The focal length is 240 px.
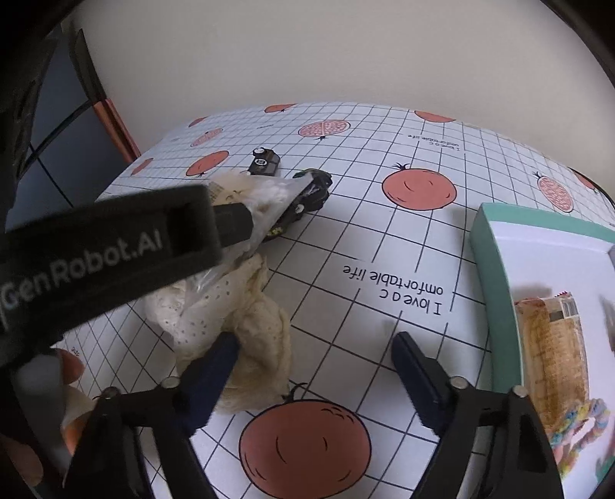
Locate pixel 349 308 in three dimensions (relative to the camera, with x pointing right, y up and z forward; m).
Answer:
(0.022, -0.022, 0.138)

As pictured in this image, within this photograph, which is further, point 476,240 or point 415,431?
point 476,240

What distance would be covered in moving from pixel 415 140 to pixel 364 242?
0.579ft

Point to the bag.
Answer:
(269, 200)

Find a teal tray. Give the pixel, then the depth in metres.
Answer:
(488, 246), 0.113 metres

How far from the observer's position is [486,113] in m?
0.23

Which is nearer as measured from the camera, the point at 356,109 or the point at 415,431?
the point at 415,431

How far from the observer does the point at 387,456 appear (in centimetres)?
8.7

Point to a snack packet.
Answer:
(554, 338)

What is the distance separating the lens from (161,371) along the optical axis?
13.3 centimetres

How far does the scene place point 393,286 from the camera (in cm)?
14.0

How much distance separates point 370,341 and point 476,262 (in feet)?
0.30

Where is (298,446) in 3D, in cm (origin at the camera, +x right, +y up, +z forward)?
(-0.7, -9.1, 9.8)

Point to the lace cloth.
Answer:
(250, 323)

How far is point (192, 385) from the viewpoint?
6.7 centimetres

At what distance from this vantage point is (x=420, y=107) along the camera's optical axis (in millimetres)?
289

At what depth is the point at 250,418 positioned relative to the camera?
0.11 metres

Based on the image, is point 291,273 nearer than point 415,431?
No

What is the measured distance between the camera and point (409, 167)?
0.669 feet

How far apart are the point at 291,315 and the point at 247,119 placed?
0.42 m

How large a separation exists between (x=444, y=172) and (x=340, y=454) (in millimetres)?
245
